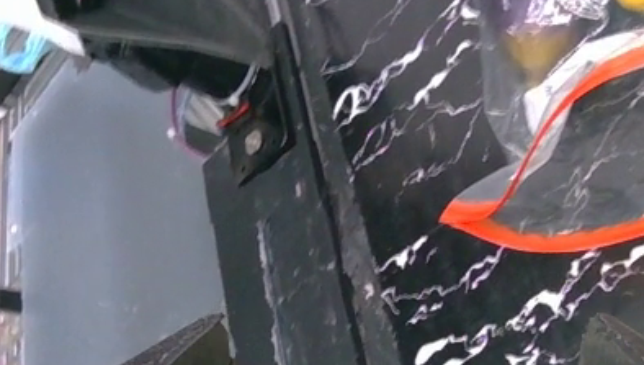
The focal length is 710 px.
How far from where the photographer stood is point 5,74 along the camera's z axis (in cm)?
110.3

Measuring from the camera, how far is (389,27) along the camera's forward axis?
1.681 ft

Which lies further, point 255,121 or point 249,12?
point 255,121

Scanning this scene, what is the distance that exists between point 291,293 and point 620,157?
10.25 inches

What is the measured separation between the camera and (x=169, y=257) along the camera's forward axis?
2.154ft

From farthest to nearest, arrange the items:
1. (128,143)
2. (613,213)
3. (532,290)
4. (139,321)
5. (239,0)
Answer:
1. (128,143)
2. (139,321)
3. (532,290)
4. (613,213)
5. (239,0)

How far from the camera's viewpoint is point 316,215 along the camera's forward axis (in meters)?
0.522

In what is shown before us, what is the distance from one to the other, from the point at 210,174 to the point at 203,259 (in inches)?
3.06

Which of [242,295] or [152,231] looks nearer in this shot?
[242,295]

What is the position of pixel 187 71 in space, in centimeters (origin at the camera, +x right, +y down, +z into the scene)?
(-10.3, -8.5, 57.8)

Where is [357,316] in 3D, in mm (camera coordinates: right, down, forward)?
(24, 89, 465)

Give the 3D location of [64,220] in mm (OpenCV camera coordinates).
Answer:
(-292, 45, 855)

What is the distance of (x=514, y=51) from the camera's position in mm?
365

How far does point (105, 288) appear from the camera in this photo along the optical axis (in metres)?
0.737

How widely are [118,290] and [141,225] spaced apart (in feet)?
0.225

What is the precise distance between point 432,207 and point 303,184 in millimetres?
134

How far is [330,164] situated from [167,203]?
224 millimetres

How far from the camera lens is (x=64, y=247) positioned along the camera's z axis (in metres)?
0.836

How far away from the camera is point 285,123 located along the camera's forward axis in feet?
1.872

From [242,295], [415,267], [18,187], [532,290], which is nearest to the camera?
[532,290]

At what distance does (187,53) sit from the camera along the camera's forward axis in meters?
0.565

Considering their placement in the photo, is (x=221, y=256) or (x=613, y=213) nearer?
(x=613, y=213)

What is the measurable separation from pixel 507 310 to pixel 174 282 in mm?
351
